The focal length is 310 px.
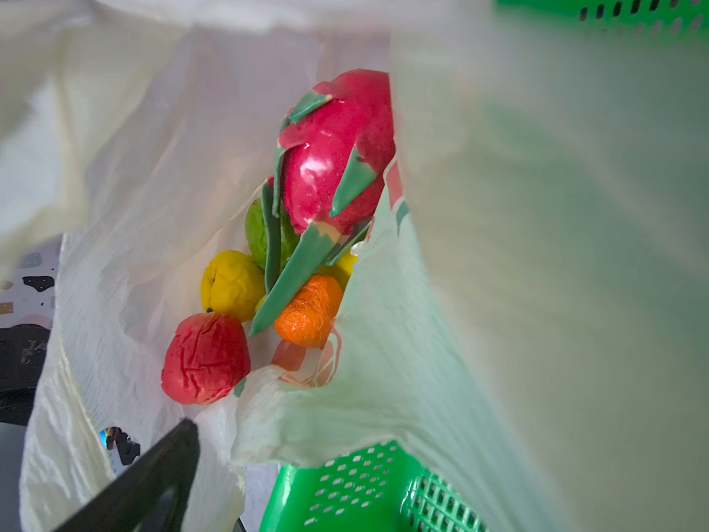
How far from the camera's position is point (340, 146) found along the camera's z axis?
0.182 metres

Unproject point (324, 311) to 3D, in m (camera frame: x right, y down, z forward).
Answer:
(-0.019, 0.028, 0.201)

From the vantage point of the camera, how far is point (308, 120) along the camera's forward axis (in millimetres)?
188

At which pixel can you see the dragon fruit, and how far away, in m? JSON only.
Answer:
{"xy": [337, 149], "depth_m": 0.183}

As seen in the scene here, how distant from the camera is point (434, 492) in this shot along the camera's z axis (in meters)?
0.210

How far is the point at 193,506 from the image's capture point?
0.210 meters

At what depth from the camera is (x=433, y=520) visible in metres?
0.205

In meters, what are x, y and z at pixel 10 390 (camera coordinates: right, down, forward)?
(-0.330, 0.112, 0.295)

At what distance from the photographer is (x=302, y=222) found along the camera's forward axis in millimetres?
203

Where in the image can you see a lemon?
(231, 287)

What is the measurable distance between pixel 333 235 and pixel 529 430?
13.8 cm

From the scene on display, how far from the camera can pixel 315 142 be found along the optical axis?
0.613 ft

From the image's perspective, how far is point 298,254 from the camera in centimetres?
20.0
